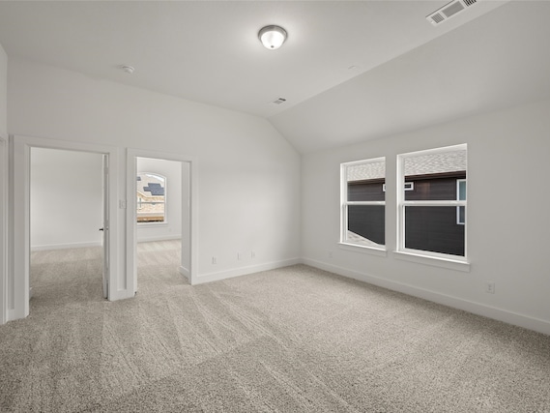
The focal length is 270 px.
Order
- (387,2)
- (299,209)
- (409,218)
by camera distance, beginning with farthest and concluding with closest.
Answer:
(299,209) > (409,218) > (387,2)

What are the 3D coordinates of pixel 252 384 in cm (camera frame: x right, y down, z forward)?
(-16, 127, 191)

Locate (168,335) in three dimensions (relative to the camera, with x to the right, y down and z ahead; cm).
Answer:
(-105, 126, 261)

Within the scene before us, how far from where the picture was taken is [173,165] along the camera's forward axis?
927cm

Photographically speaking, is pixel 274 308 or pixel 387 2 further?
pixel 274 308

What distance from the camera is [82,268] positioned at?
512cm

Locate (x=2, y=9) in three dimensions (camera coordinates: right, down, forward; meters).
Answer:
(-2.24, -1.62, 2.15)

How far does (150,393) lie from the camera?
1.81 m

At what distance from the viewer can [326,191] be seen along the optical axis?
5.10m

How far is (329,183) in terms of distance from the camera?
16.5 feet

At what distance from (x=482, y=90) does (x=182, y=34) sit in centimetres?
311

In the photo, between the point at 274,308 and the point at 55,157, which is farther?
the point at 55,157

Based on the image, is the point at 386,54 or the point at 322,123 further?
the point at 322,123

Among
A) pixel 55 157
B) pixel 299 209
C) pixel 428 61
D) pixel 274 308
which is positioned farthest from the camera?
pixel 55 157

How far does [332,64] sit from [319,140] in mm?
1908

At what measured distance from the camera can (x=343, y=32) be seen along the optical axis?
2.45m

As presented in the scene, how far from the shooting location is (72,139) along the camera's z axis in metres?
3.20

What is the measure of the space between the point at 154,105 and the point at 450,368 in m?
4.43

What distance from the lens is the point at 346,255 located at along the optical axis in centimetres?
471

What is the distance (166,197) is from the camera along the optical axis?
9.19m

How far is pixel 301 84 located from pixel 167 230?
23.8 ft

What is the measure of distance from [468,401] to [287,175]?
4.20 m

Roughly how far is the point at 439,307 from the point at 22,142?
5241 millimetres
